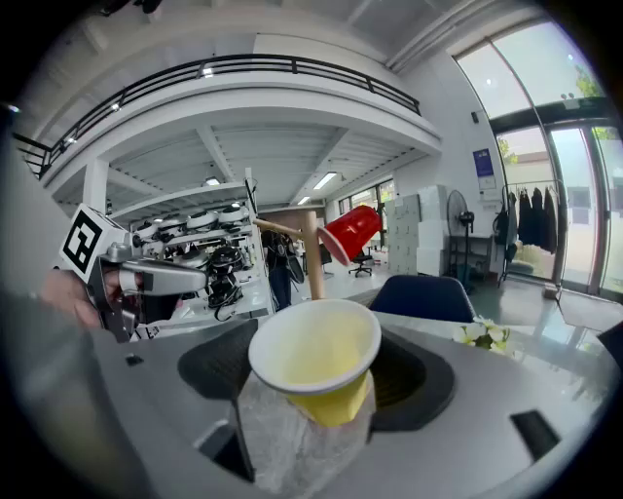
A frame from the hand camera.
Going by depth from the camera, is pixel [223, 145] the nearer one relative to the red cup at [350, 234]?
A: No
B: Yes
A
Kindly provide the distance between pixel [223, 145] and the red cup at [350, 234].
A: 16 feet
B: 28 feet
C: 9 feet
D: 48 feet
C
how far between pixel [265, 236] and pixel [337, 297]
A: 26 feet
B: 12 feet
C: 6 feet
C
How far is it from pixel [355, 274] over to pixel [391, 243]?
A: 12 feet
B: 7 feet
C: 4 feet
C
Depth estimate for pixel [337, 297], please.
A: 15 feet
B: 26 feet
C: 9 feet
C
Which is nearest the camera out of pixel [231, 130] and pixel [355, 274]?
A: pixel [231, 130]
B: pixel [355, 274]
A
What's the z-distance of pixel [265, 236] from the camera?
A: 2 feet
B: 6 feet
C: 3 feet
D: 5 feet
B
